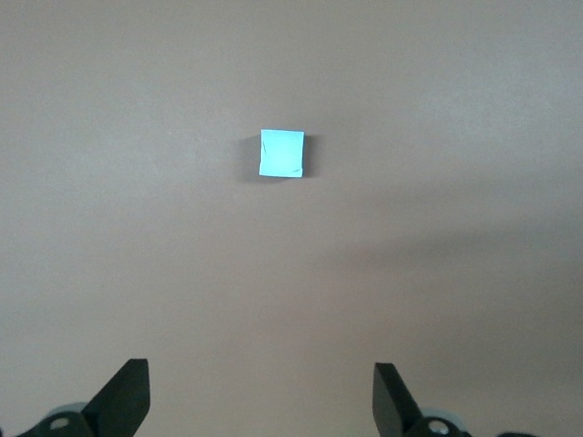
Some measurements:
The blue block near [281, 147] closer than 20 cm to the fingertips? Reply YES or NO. NO
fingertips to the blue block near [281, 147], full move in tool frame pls right 0.3 cm, up 16.1 cm, forward 39.3 cm
